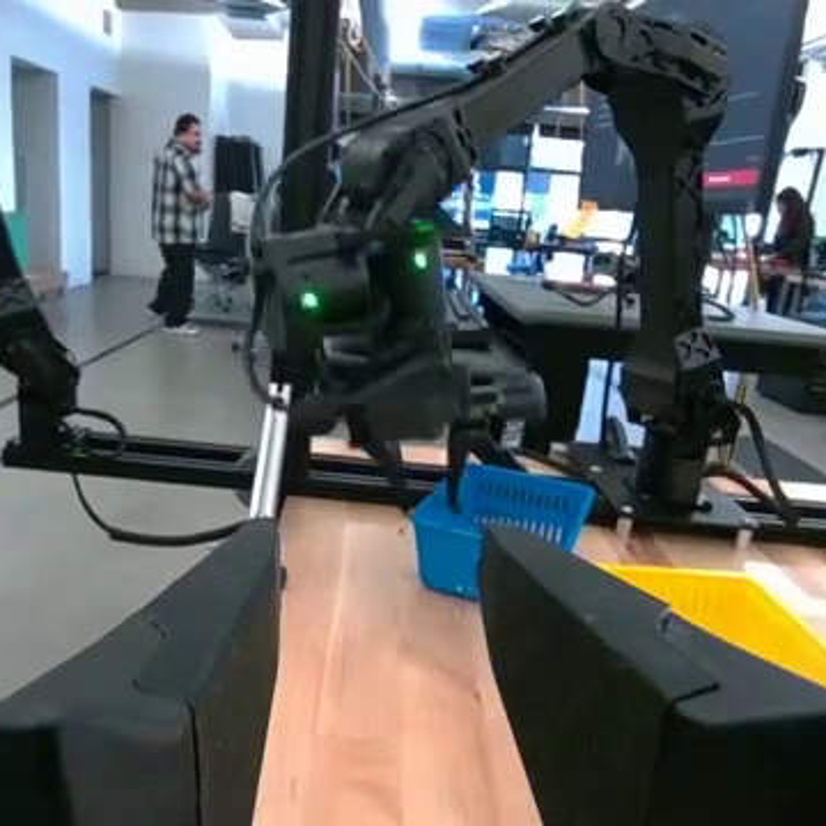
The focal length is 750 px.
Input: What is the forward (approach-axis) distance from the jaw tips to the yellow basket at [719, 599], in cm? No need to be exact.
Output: 28 centimetres
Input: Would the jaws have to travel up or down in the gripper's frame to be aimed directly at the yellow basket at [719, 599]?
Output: down
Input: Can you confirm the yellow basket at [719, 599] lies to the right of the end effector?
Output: yes
